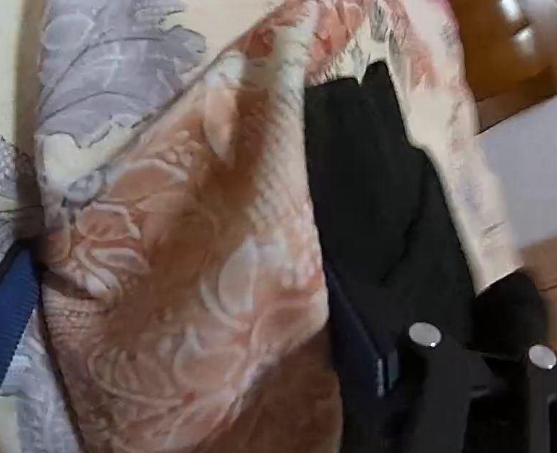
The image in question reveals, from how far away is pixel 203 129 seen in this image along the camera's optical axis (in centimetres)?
9.2

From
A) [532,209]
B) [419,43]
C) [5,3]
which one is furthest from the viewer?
[532,209]

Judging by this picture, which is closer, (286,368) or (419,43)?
(286,368)

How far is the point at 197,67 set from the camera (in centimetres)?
9.6

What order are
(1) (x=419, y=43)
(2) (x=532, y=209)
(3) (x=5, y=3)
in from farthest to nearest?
(2) (x=532, y=209)
(1) (x=419, y=43)
(3) (x=5, y=3)

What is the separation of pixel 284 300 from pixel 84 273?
0.041 metres

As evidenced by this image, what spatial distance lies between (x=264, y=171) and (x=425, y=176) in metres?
0.153

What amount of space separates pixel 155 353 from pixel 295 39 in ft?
0.254

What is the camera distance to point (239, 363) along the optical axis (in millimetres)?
85

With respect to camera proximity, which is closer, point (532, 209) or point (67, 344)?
point (67, 344)

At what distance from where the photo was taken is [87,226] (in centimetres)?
8.6

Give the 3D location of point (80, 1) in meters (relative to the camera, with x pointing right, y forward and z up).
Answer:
(-0.045, 0.088, 0.052)

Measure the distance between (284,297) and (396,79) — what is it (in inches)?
8.03

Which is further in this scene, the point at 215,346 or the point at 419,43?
the point at 419,43

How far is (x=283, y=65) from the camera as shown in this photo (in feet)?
0.314

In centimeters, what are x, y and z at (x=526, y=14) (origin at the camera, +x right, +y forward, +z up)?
(103.0, 142.1, 73.5)

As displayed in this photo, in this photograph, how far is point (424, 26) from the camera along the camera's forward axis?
404 mm

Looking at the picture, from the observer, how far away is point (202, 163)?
91mm

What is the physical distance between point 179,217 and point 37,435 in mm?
60

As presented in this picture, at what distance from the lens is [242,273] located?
85mm

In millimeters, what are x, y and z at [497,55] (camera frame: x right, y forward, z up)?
(881, 1496, 590)

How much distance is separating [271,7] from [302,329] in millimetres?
83

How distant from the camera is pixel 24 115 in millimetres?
84
